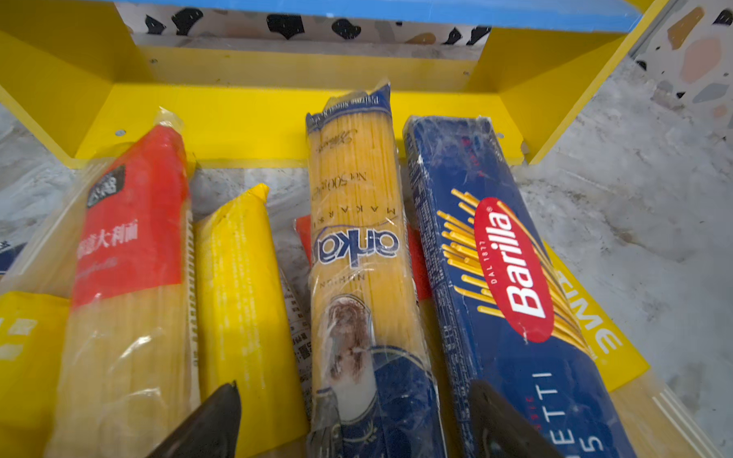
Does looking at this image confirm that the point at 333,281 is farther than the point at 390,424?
Yes

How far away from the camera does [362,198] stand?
0.176 meters

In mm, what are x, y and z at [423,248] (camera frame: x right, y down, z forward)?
(37, 13, 183)

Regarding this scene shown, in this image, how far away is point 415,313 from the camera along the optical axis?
5.91 inches

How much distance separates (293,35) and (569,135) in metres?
0.442

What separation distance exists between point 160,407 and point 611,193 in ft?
1.489

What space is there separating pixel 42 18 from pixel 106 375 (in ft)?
1.003

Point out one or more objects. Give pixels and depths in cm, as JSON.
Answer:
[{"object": "dark blue Barilla pack", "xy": [499, 262], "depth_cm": 16.0}, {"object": "plain yellow bag", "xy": [242, 309], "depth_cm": 15.2}, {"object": "red label", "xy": [132, 241], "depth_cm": 15.0}]

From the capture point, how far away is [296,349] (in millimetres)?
174

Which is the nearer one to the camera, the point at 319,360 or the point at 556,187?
the point at 319,360

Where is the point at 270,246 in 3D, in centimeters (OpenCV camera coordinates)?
(-6.3, 1.2, 17.8)

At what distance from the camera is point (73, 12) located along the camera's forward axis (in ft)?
0.890

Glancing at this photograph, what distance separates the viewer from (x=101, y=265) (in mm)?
147

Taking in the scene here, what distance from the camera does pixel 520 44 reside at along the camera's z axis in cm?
35.4

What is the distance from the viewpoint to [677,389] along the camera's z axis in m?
0.221

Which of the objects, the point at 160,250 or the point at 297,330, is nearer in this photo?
the point at 160,250

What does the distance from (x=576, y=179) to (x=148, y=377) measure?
0.433m

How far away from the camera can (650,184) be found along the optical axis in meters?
0.352
